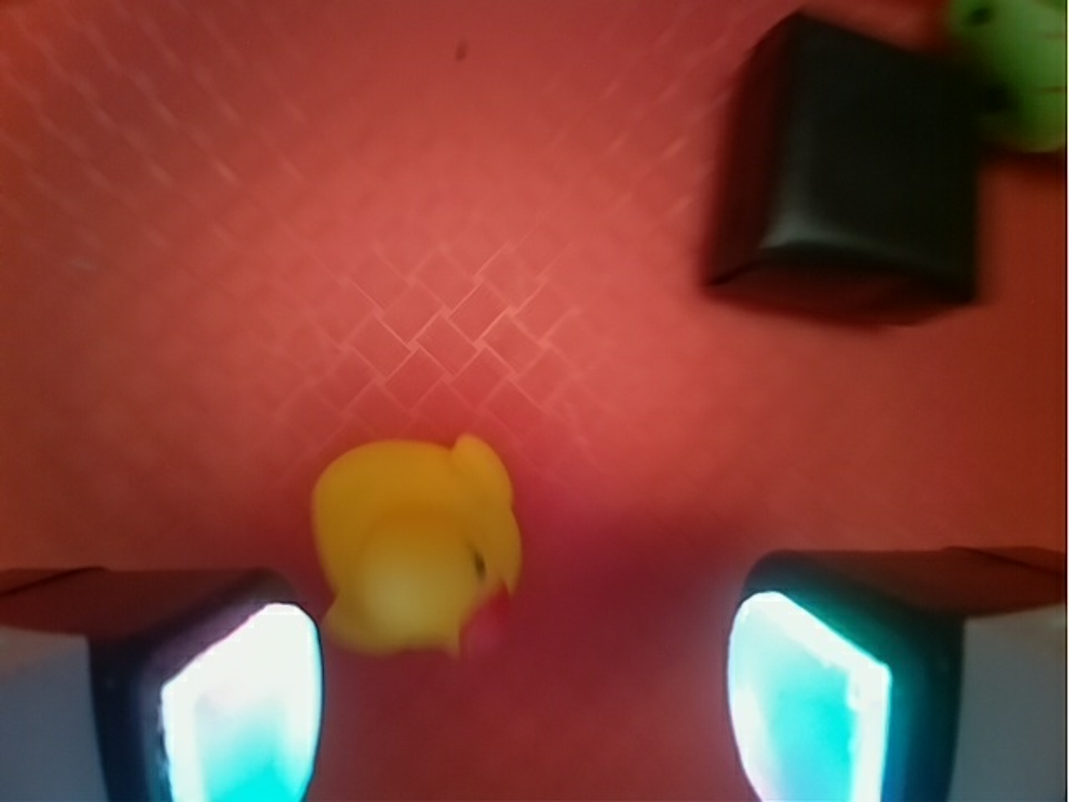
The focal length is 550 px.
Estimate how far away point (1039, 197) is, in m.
0.112
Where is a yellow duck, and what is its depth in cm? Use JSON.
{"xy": [418, 533], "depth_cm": 7.2}
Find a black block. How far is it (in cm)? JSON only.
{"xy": [847, 204], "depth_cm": 8.3}
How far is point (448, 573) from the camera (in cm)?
7.0
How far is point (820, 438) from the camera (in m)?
0.107
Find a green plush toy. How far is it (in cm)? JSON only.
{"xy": [1011, 40], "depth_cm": 8.9}
